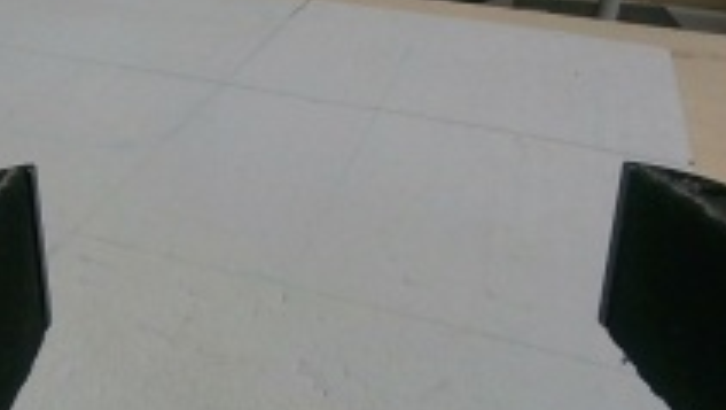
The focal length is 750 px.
the point at [170, 342] observed depth (inches): 7.9
depth at the point at [84, 322] (inches): 8.1
spatial distance the point at [614, 53] to the point at [8, 25] (inches): 12.5
direct distance the point at [12, 118]–the point at [170, 342] (inches): 6.1
